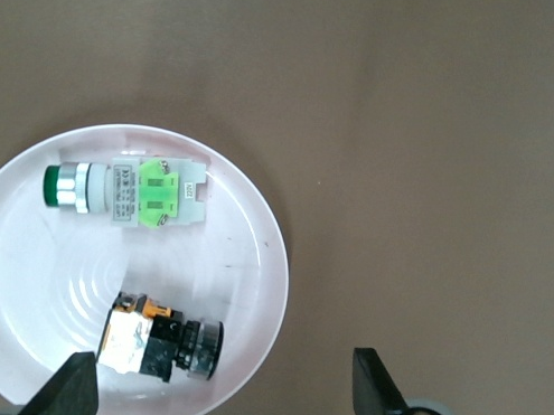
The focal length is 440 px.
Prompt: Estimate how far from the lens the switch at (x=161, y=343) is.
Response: That's 24.2cm.

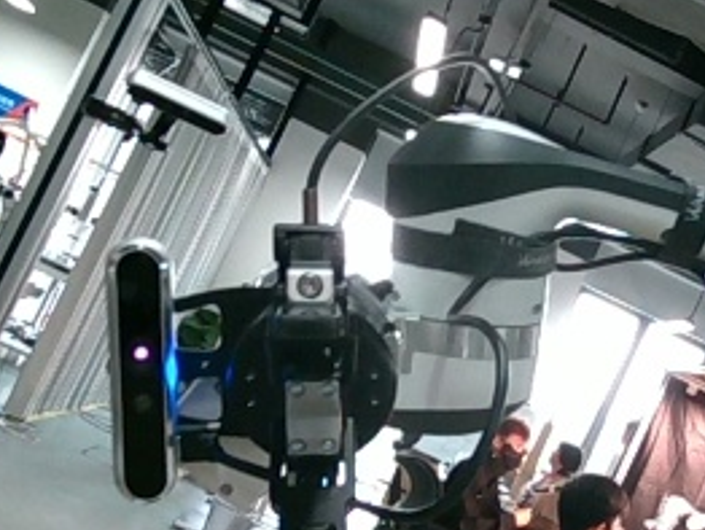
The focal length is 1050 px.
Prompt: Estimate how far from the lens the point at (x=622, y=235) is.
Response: That's 51.6cm.

